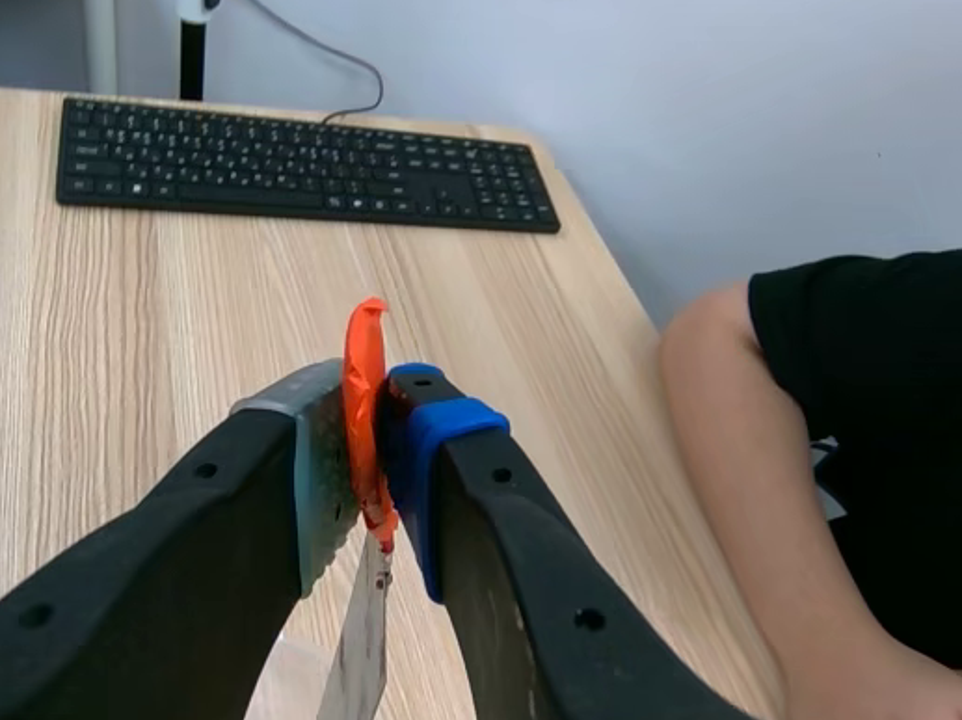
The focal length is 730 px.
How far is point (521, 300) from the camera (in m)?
0.60
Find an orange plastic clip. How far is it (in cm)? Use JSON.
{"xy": [363, 378], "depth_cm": 11.7}
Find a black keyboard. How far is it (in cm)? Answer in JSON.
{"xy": [127, 155], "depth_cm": 55.7}
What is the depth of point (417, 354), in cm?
53.0
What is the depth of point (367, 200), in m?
0.61
